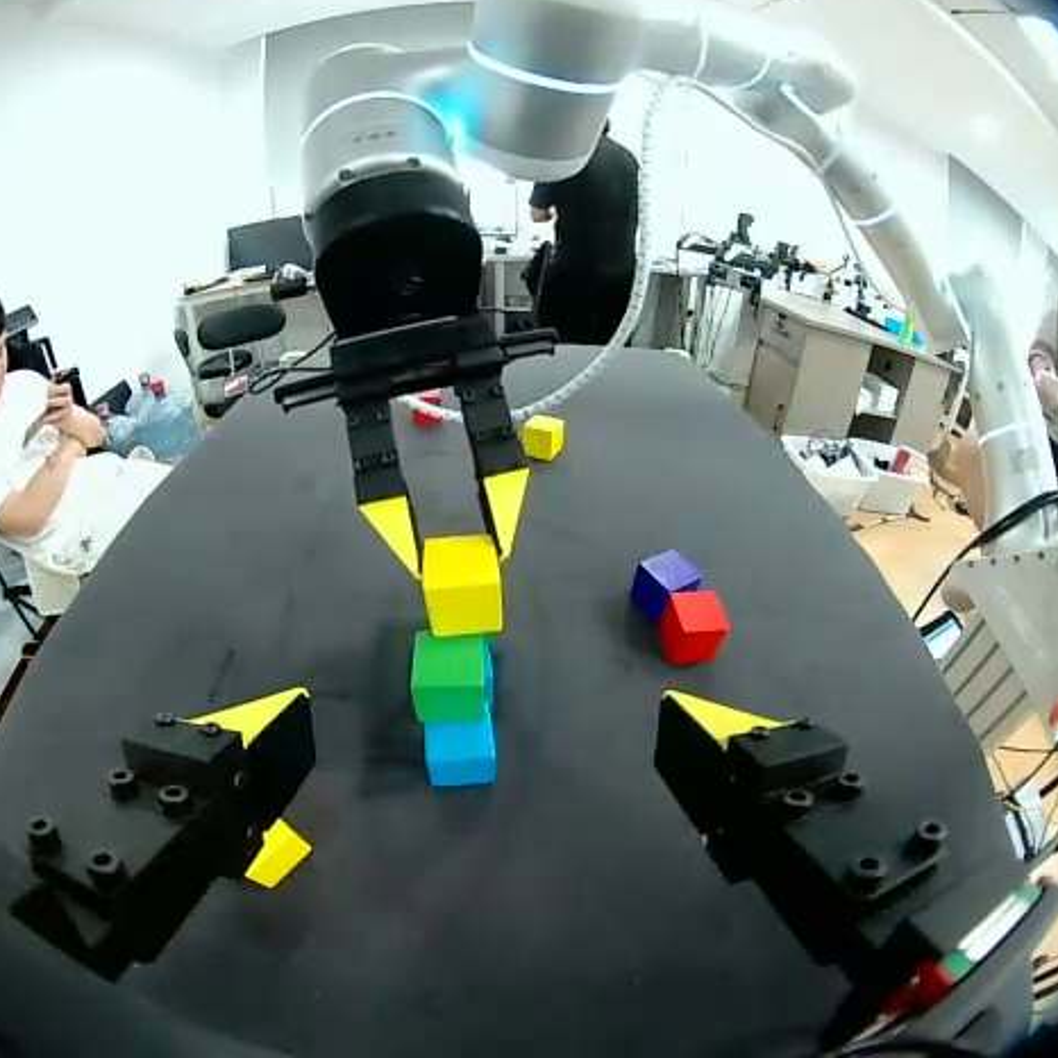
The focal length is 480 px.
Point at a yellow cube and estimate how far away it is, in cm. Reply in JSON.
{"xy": [457, 568], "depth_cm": 18.9}
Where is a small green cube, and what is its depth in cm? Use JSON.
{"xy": [448, 670], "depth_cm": 18.9}
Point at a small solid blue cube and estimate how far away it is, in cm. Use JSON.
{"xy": [666, 575], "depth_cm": 27.3}
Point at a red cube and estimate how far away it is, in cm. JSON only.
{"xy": [695, 620], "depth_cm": 24.3}
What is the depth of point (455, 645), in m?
0.199
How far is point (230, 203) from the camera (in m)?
2.440
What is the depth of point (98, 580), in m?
0.306
